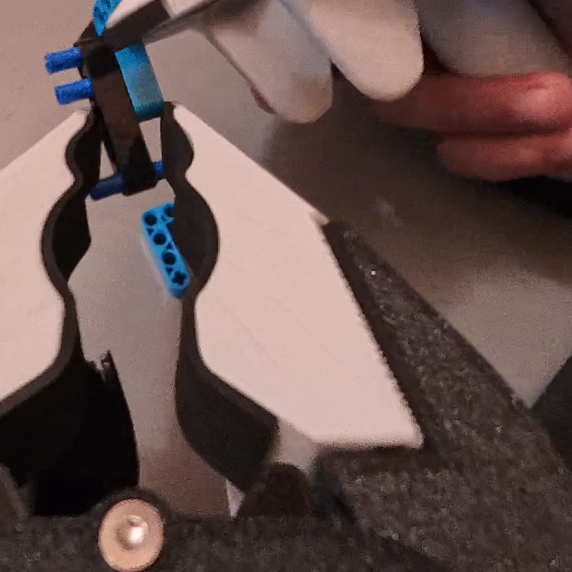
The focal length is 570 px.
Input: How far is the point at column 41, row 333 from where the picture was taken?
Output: 7.2 cm
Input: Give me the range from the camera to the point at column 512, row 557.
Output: 6.7 cm
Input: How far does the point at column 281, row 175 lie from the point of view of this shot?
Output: 22.3 cm
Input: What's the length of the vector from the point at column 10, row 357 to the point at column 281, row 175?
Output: 16.6 cm
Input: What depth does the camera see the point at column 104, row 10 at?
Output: 11.9 cm
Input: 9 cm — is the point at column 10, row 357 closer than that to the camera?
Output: yes
